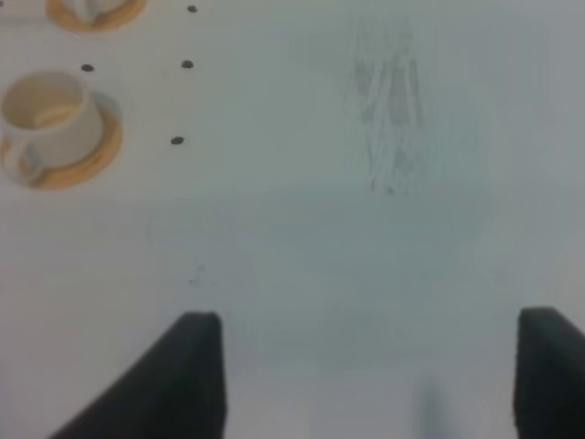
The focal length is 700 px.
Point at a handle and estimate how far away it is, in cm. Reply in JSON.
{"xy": [20, 149], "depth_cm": 40.9}
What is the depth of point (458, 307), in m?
0.384
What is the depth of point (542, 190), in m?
0.434
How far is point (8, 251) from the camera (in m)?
0.409
